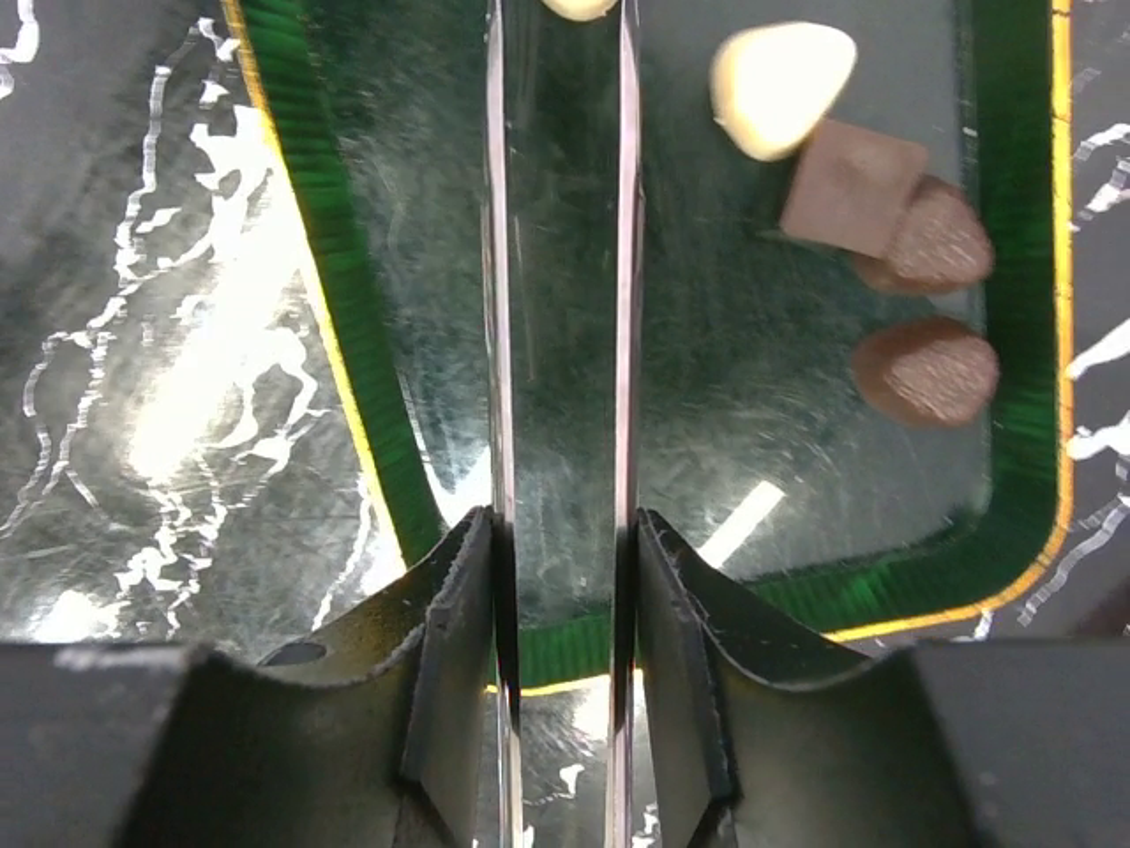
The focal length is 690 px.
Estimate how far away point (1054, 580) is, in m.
0.217
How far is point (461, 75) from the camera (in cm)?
17.4
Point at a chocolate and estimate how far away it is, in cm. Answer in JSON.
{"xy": [927, 371], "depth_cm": 17.8}
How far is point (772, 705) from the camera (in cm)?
4.4
